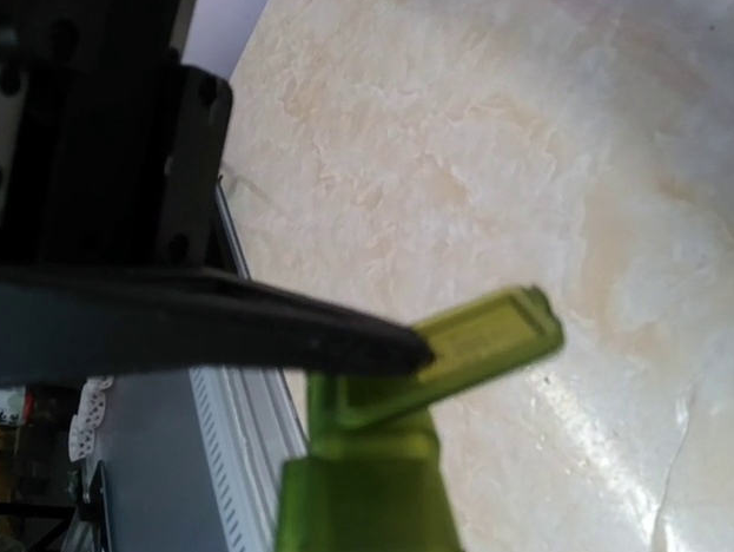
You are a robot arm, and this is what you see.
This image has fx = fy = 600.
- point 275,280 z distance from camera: 18.2 inches.
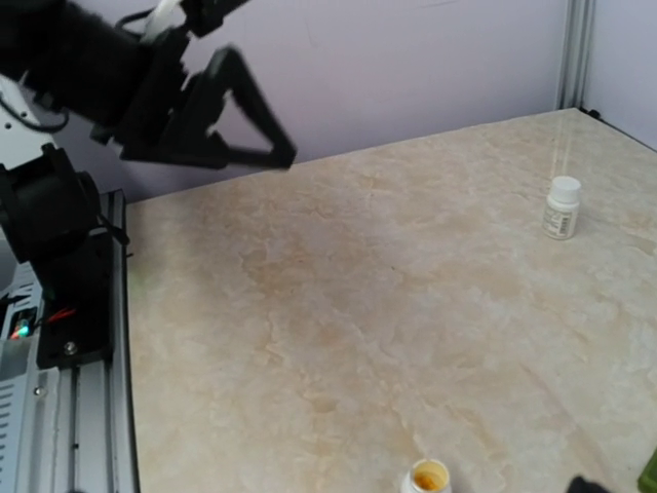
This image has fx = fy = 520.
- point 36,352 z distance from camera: 17.2 inches.
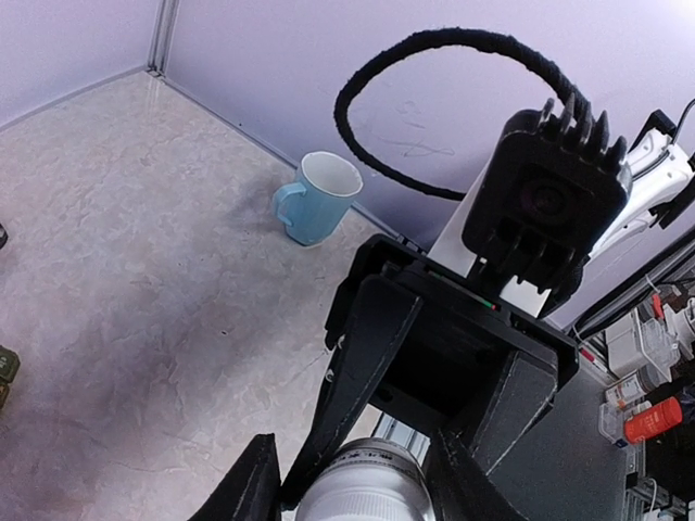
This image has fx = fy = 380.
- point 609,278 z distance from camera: 22.0 inches.
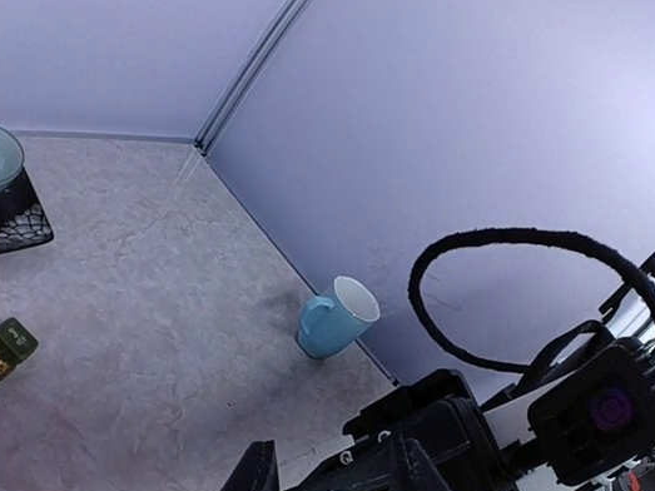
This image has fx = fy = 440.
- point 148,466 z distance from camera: 14.4 inches.
